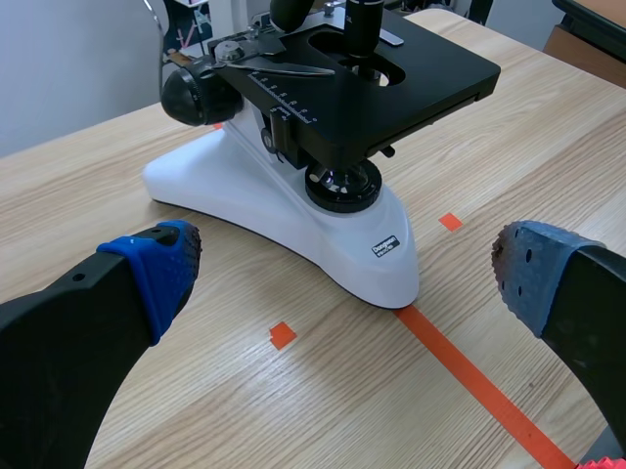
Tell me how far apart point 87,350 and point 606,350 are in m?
0.106

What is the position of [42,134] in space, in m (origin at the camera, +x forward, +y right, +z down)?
(1.183, -0.852, -0.334)

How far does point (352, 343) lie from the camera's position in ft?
1.060

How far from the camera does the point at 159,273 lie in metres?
0.096

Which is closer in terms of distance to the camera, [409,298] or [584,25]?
[409,298]

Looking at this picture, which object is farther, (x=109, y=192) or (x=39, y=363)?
(x=109, y=192)

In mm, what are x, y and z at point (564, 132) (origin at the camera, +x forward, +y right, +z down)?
(513, 335, -147)

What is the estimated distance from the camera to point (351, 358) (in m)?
0.315

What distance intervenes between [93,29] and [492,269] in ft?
4.505

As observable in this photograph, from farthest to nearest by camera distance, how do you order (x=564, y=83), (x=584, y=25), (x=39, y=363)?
(x=584, y=25) > (x=564, y=83) > (x=39, y=363)

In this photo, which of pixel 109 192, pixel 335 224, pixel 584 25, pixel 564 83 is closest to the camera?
pixel 335 224

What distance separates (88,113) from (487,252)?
4.490ft

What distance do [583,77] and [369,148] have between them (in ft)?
1.915

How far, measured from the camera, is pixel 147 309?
0.308 feet

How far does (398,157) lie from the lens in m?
0.472

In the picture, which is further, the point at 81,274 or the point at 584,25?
the point at 584,25

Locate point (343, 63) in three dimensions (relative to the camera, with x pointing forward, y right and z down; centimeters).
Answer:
(28.5, 2.0, -13.3)

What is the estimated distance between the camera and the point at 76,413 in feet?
0.242

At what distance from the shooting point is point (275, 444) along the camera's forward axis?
0.902 ft

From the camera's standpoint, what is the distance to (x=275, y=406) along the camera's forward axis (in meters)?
0.291

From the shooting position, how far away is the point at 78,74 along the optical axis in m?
1.201

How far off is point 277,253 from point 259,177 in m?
0.076

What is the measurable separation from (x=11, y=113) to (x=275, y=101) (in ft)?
4.043
